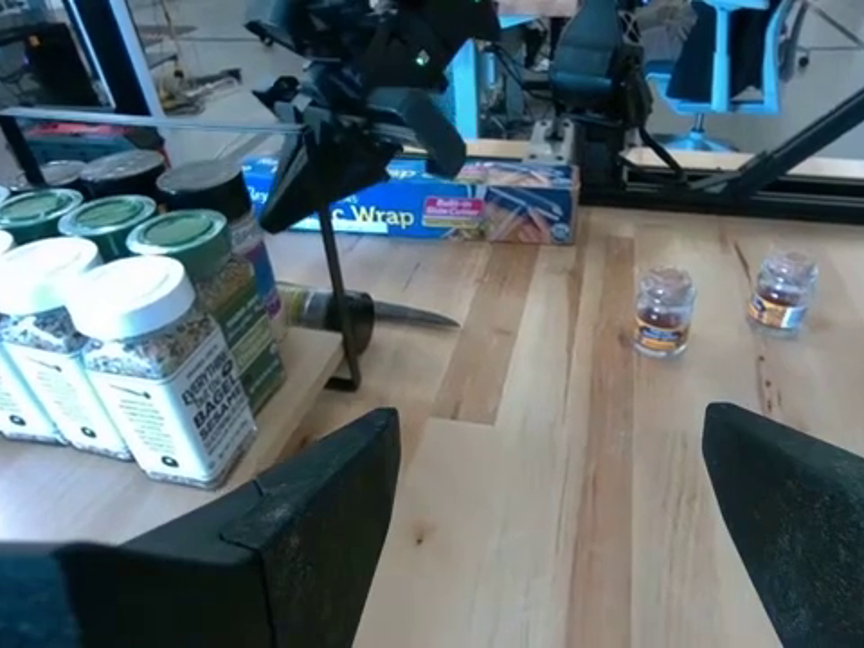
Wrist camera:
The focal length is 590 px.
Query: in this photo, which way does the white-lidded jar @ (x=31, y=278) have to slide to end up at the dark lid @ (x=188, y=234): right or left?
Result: Right.
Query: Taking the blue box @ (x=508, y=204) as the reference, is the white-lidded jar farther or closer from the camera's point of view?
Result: Closer.
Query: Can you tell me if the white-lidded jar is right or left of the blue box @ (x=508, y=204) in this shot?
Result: Left.
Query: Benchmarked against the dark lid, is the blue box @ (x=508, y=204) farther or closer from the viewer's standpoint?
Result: Farther.
